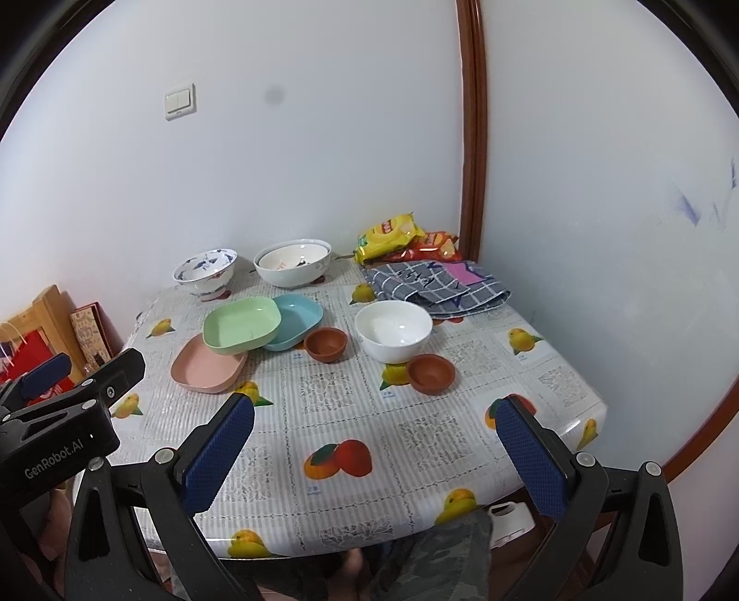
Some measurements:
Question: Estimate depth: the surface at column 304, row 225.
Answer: 0.747 meters

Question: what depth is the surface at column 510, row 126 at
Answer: 0.561 meters

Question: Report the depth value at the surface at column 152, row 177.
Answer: 0.523 meters

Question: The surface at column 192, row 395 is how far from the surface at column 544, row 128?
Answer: 0.887 meters

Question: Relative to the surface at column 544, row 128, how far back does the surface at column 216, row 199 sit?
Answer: 0.170 meters

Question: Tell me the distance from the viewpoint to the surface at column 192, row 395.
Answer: 0.386 meters

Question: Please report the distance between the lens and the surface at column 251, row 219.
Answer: 0.692 meters

